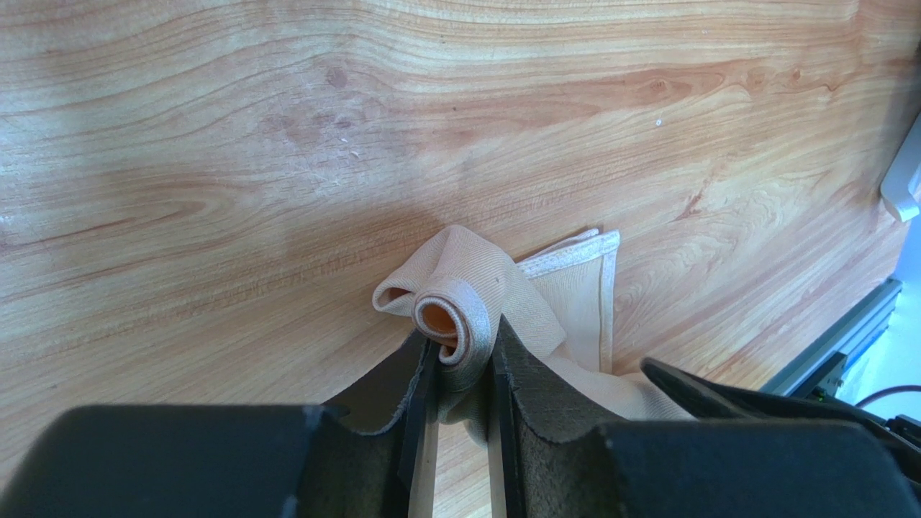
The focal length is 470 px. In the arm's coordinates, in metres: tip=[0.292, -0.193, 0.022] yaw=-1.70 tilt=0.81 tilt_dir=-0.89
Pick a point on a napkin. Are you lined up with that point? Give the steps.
Napkin: pixel (464, 313)
Spot straight below the gripper: (438, 305)
Gap right in the picture ≈ -0.020 m, after correcting for the viewing angle (in raw pixels, the point is right of the landing spot)
Gap up in the picture ≈ 0.019 m
Picture right, in the arm's axes = (cos(yaw), sin(yaw)) = (cos(-1.70), sin(-1.70)) = (-0.129, -0.992)
Picture up, in the arm's axes = (-sin(yaw), cos(yaw)) = (0.992, -0.129)
Move = gap right × picture right + gap up × picture up = -0.020 × (-0.129, -0.992) + 0.019 × (0.992, -0.129) = (0.021, 0.017) m
New position = tip + move = (0.292, -0.193) + (0.021, 0.017) = (0.313, -0.176) m
Distance to move = √(0.021² + 0.017²) = 0.027 m
Lined up (within 0.02 m)? 0.027 ≥ 0.02, so no
